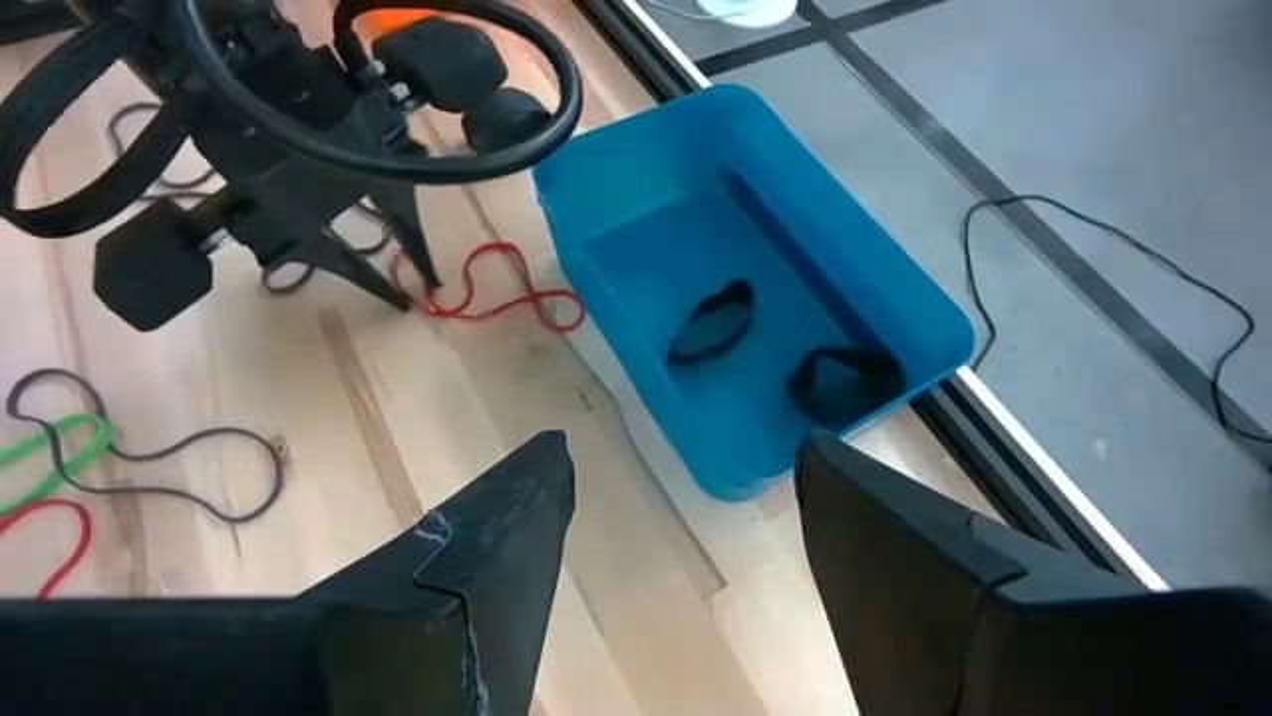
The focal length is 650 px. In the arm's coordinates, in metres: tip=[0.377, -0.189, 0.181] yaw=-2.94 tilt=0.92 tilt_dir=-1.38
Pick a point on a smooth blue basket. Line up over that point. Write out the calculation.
Smooth blue basket: at (690, 199)
Spot straight below the gripper: (651, 635)
Gap right in the picture ~ 0.026 m
Gap up in the picture ~ 0.232 m
Picture right, in the arm's axes = (cos(yaw), sin(yaw)) = (cos(-2.94), sin(-2.94)) = (-0.980, -0.200)
Picture up, in the arm's axes = (-sin(yaw), cos(yaw)) = (0.200, -0.980)
Move = gap right * picture right + gap up * picture up = 0.026 * (-0.980, -0.200) + 0.232 * (0.200, -0.980) = (0.021, -0.233) m
Target = tip + move = (0.377, -0.189) + (0.021, -0.233) = (0.398, -0.422) m
Length of the move = sqrt(0.021**2 + (-0.233)**2) = 0.234 m
Lined up before moving (within 0.02 m)? 0.234 >= 0.02, so no
